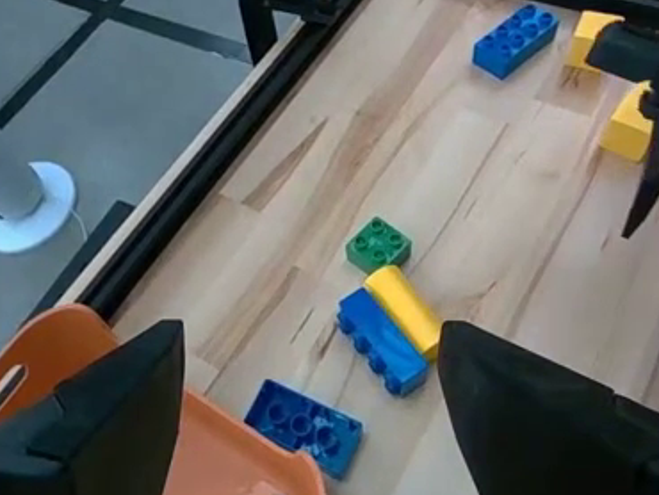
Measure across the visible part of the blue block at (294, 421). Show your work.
True size ≈ 6.7 cm
Endpoints: (255, 400), (355, 455)
Size in pixels = √((355 − 255)² + (455 − 400)²) = 114 px
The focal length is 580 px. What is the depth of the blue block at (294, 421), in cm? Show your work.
Distance from the camera = focal length × true size ÷ size in pixels = 580 × 6.7 ÷ 114 = 34.1 cm
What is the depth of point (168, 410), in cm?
9.0
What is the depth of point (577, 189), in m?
0.405
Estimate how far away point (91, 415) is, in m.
0.067
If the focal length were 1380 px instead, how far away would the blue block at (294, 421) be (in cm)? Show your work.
Distance from the camera = focal length × true size ÷ size in pixels = 1380 × 6.7 ÷ 114 = 81.1 cm
